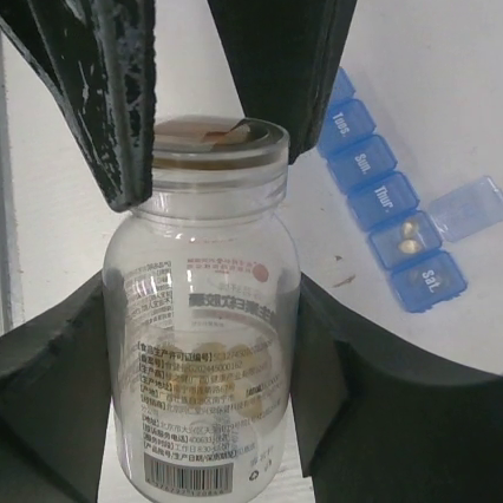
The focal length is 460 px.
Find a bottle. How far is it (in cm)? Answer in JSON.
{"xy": [201, 272], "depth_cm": 10.0}
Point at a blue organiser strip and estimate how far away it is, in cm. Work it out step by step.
Pixel: (426, 278)
Edge pixels: (350, 208), (406, 178)
Span in pixels = sqrt((406 - 350)^2 + (208 - 178)^2) = 64 px
Actual span ≈ 3.9 cm
Depth = focal length * actual span / span in pixels = 460 * 3.9 / 64 = 28.0 cm
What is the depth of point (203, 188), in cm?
9.2
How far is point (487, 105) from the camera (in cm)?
31.4
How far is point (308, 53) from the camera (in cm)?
9.5
